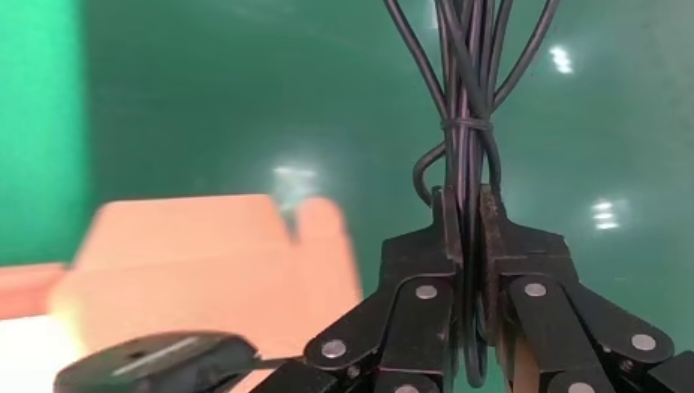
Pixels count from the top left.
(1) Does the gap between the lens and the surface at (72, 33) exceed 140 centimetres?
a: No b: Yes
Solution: a
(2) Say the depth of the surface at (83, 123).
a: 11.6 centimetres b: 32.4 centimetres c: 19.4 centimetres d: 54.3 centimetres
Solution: d
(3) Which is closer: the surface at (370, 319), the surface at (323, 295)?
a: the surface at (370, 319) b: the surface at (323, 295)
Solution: a
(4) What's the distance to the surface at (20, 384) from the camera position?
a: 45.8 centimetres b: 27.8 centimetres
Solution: a
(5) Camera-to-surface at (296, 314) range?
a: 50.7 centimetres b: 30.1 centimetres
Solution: a
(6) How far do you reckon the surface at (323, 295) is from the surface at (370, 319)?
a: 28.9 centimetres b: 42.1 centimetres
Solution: b
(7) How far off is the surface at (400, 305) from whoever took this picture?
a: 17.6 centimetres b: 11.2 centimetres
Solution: b
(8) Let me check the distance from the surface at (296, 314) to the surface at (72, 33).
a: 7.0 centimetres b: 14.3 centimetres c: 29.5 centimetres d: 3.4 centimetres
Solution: c
